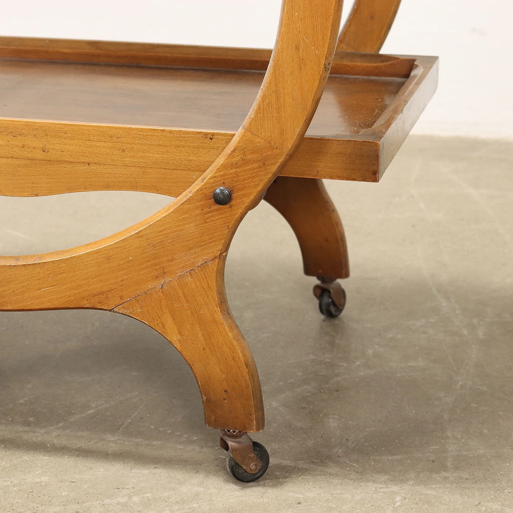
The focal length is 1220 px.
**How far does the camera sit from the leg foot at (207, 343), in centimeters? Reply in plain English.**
The leg foot at (207, 343) sits 85.3 centimeters from the camera.

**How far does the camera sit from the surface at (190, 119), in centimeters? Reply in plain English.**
The surface at (190, 119) sits 89.1 centimeters from the camera.

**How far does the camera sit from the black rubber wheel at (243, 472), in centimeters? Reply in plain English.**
The black rubber wheel at (243, 472) sits 87.2 centimeters from the camera.

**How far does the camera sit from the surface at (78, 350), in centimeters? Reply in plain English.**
The surface at (78, 350) sits 107.1 centimeters from the camera.

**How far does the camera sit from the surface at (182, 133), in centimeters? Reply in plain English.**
The surface at (182, 133) sits 82.0 centimeters from the camera.

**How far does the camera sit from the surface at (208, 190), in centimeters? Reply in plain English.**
The surface at (208, 190) sits 82.0 centimeters from the camera.

